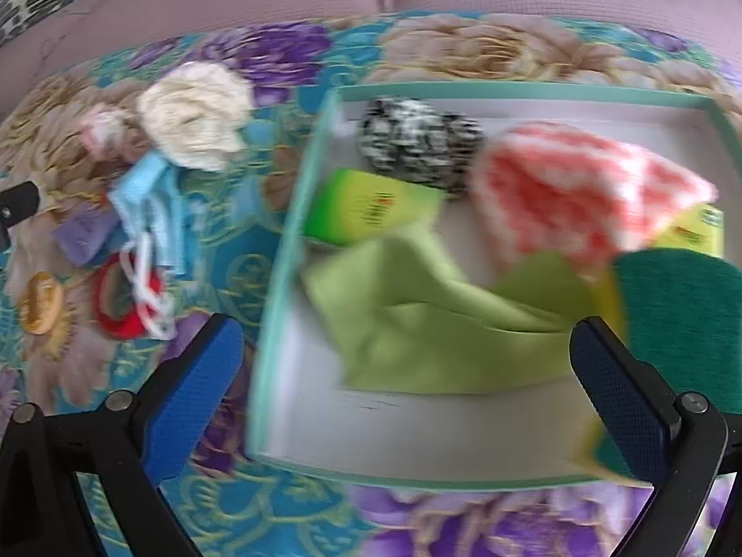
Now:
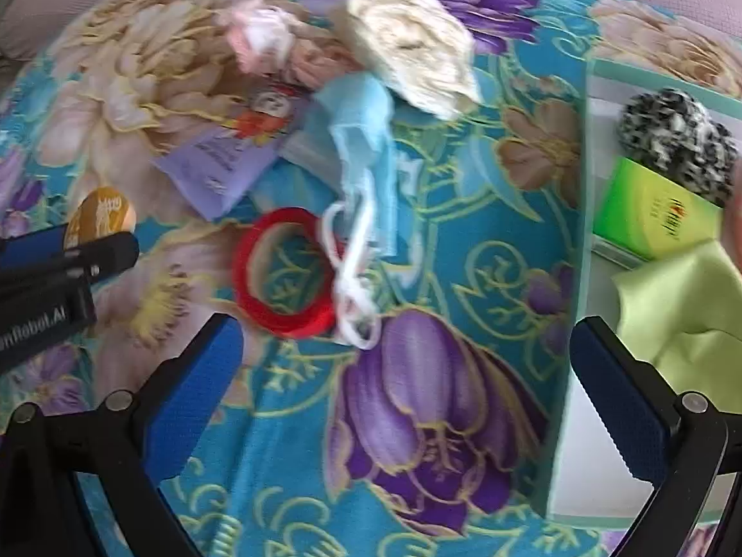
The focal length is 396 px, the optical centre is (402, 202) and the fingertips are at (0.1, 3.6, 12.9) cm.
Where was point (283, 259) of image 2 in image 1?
[125, 288]
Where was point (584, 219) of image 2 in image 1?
[290, 225]
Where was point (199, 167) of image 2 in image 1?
[74, 233]
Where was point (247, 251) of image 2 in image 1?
[99, 284]
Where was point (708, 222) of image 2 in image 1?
[420, 205]
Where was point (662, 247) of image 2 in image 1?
[359, 236]
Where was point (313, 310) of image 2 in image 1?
[130, 315]
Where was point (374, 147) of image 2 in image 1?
[137, 204]
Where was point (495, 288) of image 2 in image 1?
[247, 289]
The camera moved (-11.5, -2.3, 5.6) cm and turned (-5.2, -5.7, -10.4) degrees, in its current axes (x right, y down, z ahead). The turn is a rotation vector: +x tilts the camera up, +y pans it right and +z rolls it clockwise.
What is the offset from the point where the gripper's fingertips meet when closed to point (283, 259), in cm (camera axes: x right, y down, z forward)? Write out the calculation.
Match in image 1: (125, 288)
Lens distortion: too large to triangulate
Depth by eye: about 18.2 cm
Right of the camera: about -5.7 cm
Down from the camera: about 2.8 cm
Offset = (right, down, depth) - fingertips = (-5.7, 2.8, 18.2) - (0.1, 3.6, 12.9) = (-5.8, -0.8, 5.3) cm
Between the fingers? no
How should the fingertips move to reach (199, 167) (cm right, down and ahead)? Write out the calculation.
Match in image 1: (74, 233)
Lens distortion: too large to triangulate
Depth by eye: about 18.7 cm
Right of the camera: about -10.6 cm
Down from the camera: about -1.8 cm
Offset = (right, down, depth) - fingertips = (-10.6, -1.8, 18.7) - (0.1, 3.6, 12.9) = (-10.7, -5.4, 5.8) cm
Between the fingers? no
